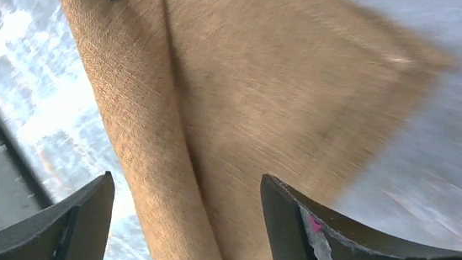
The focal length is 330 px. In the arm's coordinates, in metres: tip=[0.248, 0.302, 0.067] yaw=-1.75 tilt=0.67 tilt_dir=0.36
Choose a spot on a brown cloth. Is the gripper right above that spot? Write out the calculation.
Brown cloth: at (232, 71)
Spot straight below the gripper: (221, 148)
Offset right in the image ≈ 0.006 m
Offset up in the image ≈ 0.046 m
Image right, in the arm's axes = (cos(yaw), sin(yaw)) = (cos(-1.75), sin(-1.75)) = (-0.178, -0.984)
Image up, in the arm's axes = (-sin(yaw), cos(yaw)) = (0.984, -0.178)
Move = offset right * image right + offset up * image up = 0.006 * (-0.178, -0.984) + 0.046 * (0.984, -0.178) = (0.044, -0.014) m
Goal = tip + move = (0.248, 0.302) + (0.044, -0.014) = (0.292, 0.288) m
Distance to move = sqrt(0.044^2 + (-0.014)^2) = 0.046 m
Lined up (within 0.02 m)? 0.046 >= 0.02, so no
